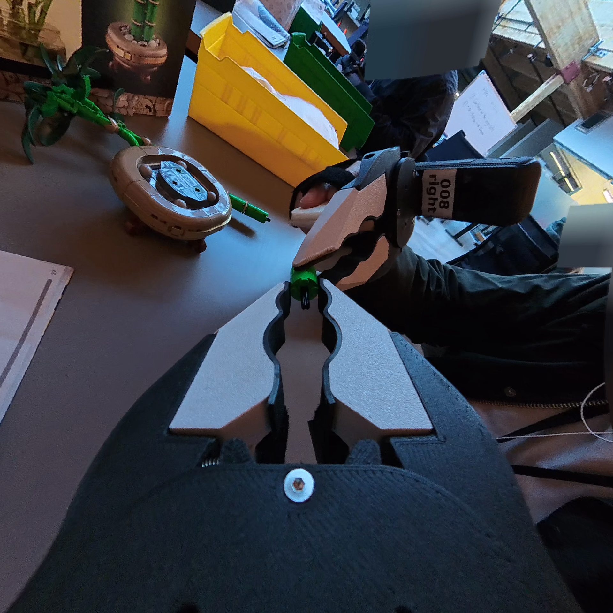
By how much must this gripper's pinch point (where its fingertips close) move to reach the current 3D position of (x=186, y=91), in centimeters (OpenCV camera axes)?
(-19.8, -34.2, 27.4)

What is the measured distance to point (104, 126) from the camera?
24.1 centimetres

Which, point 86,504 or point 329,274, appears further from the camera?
point 329,274

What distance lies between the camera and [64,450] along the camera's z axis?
0.488ft

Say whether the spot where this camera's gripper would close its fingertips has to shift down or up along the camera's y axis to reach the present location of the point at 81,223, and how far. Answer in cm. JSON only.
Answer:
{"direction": "up", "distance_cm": 5.6}

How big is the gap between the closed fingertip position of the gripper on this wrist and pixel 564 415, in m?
0.36

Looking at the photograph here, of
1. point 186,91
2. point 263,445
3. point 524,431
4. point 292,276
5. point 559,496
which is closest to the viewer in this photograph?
point 292,276

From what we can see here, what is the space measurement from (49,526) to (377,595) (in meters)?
0.18

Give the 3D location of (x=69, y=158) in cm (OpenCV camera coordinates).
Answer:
(-22.3, -13.9, 24.2)

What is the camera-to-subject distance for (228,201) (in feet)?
0.89

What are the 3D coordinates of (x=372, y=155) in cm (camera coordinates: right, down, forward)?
(4.7, -10.6, 18.2)

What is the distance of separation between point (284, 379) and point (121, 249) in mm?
194

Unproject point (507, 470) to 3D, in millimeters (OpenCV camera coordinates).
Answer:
(44, 36, 56)

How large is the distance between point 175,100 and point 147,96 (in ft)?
0.33

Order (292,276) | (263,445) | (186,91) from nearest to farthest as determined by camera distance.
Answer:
(292,276), (263,445), (186,91)

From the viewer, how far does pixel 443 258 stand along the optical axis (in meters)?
3.80

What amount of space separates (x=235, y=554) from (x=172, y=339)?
20.3 centimetres

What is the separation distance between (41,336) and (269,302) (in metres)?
0.17

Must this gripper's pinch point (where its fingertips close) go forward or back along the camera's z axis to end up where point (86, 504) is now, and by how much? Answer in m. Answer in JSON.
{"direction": "back", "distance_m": 0.102}

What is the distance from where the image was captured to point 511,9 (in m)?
4.84

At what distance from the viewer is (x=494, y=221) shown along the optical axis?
19.5 centimetres

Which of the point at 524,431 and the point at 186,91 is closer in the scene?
the point at 524,431

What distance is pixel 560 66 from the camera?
4.41 m

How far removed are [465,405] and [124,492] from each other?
0.271 feet

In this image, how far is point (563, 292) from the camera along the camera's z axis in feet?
1.12

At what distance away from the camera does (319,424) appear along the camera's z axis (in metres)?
0.25

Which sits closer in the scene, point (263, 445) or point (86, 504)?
point (86, 504)
